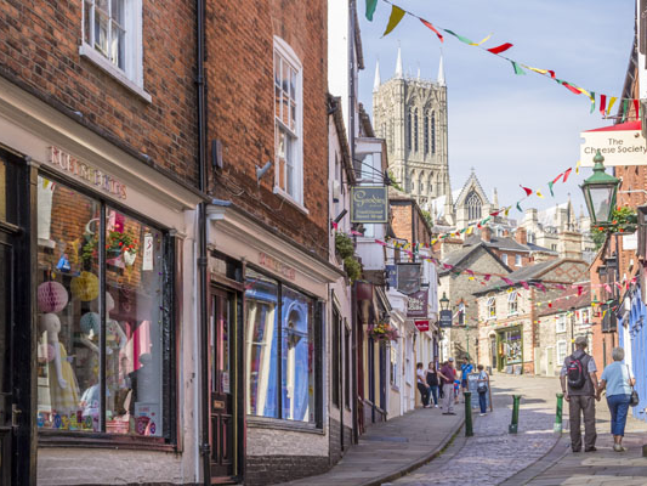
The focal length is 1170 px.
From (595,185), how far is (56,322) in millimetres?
9154

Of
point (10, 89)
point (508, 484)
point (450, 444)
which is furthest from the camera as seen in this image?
point (450, 444)

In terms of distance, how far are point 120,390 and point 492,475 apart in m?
6.12

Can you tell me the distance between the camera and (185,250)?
433 inches

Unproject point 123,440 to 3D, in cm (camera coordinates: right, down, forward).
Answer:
(-162, 159, 941)

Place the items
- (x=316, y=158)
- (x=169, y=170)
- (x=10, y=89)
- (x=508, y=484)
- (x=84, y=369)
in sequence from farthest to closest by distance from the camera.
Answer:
(x=316, y=158), (x=508, y=484), (x=169, y=170), (x=84, y=369), (x=10, y=89)

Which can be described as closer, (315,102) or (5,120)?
(5,120)

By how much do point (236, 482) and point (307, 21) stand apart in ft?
22.7

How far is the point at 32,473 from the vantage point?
24.7ft

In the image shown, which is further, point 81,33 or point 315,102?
point 315,102

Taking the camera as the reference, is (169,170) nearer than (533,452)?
Yes

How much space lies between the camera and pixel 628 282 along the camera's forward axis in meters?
31.8

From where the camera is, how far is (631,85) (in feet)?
98.7

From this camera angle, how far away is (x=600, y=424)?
77.8ft

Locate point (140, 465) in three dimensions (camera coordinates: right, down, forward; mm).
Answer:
(-1517, 1844, 9649)

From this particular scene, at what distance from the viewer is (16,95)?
7.55 meters

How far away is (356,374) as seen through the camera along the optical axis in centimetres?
2291

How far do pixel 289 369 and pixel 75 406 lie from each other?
6.07 m

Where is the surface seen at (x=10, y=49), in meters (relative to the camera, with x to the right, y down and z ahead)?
(-2.09, -1.29, 7.77)

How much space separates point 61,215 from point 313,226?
26.5 ft

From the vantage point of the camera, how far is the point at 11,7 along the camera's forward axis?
7846 millimetres

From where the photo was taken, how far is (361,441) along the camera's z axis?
72.1 feet

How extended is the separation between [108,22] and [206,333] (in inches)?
126
